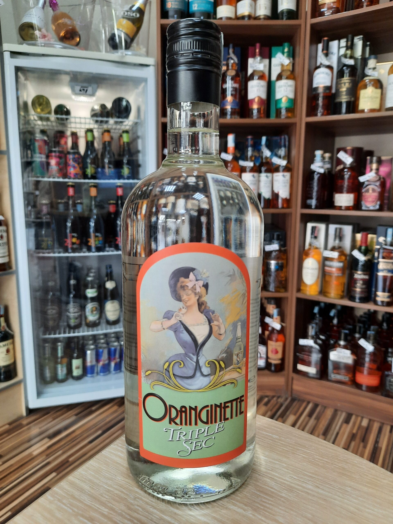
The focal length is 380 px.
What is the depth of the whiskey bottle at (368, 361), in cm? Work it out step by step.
Edge pixels: (371, 330), (367, 391)
Real size ≈ 25.2 cm
Apparent size = √((371 - 367)² + (391 - 330)²) = 61 px
Distance = focal length · real size / apparent size = 380 · 25.2 / 61 = 157.0 cm
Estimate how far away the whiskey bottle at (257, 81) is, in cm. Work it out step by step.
Edge pixels: (258, 43), (255, 118)
Real size ≈ 31.2 cm
Apparent size = √((258 - 255)² + (118 - 43)²) = 75 px
Distance = focal length · real size / apparent size = 380 · 31.2 / 75 = 158.1 cm
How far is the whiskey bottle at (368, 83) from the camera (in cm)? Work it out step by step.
Edge pixels: (372, 55), (367, 112)
Real size ≈ 22.1 cm
Apparent size = √((372 - 367)² + (112 - 55)²) = 57 px
Distance = focal length · real size / apparent size = 380 · 22.1 / 57 = 147.3 cm
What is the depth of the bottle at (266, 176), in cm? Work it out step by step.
Edge pixels: (265, 136), (265, 208)
Real size ≈ 31.3 cm
Apparent size = 208 - 136 = 72 px
Distance = focal length · real size / apparent size = 380 · 31.3 / 72 = 165.2 cm
